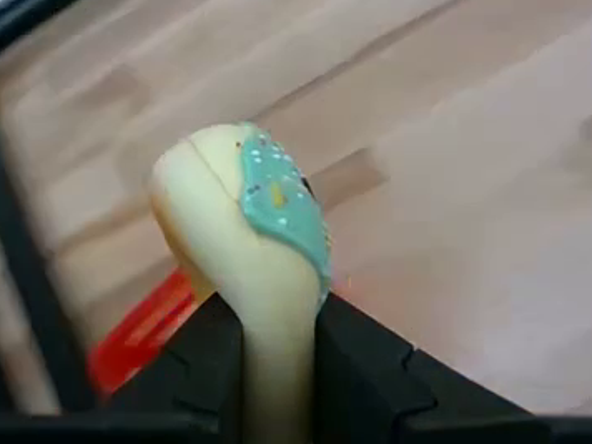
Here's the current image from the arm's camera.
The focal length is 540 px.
* **deeper of point [281, 207] and point [360, 388]:** point [281, 207]
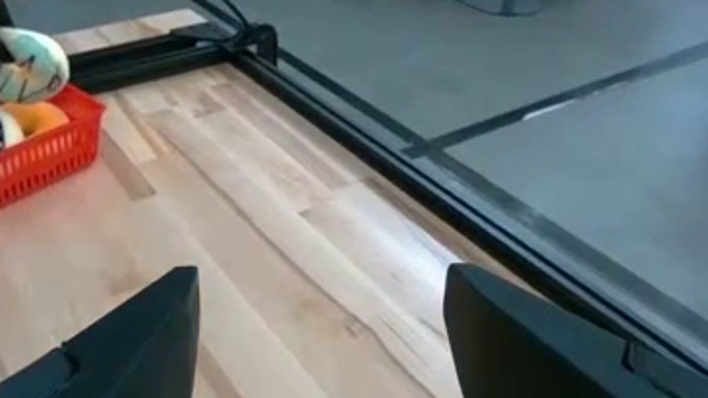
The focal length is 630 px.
* **deeper of point [275, 261] and point [699, 312]:** point [699, 312]
